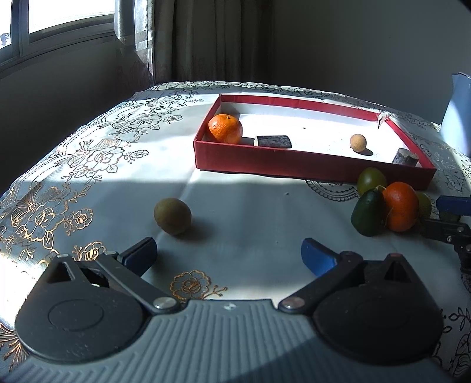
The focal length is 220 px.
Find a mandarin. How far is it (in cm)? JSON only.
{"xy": [224, 127], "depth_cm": 24.6}
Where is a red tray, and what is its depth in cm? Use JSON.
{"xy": [211, 156], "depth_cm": 21.9}
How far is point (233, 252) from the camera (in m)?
0.153
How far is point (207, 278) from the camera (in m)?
0.135
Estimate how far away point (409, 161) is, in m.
0.212
